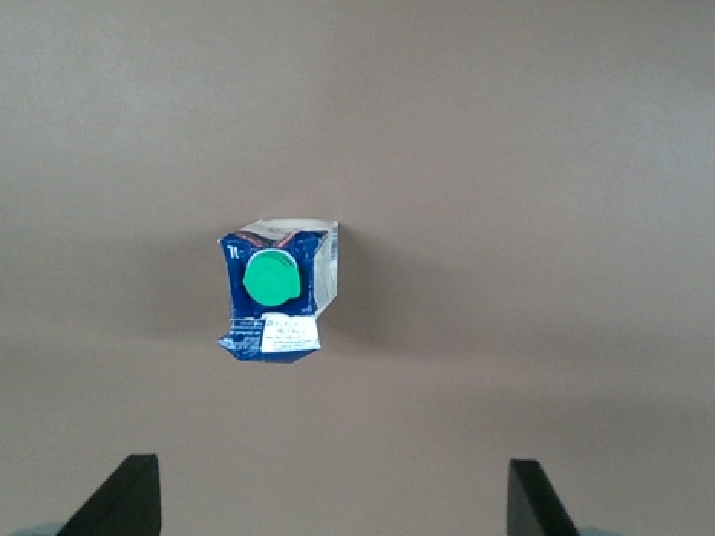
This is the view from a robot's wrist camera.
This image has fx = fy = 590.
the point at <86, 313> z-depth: 56.2 cm
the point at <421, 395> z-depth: 56.7 cm
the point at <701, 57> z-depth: 51.9 cm
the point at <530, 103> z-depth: 52.7 cm
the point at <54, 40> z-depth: 52.7 cm
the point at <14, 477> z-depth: 58.6 cm
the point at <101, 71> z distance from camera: 53.0 cm
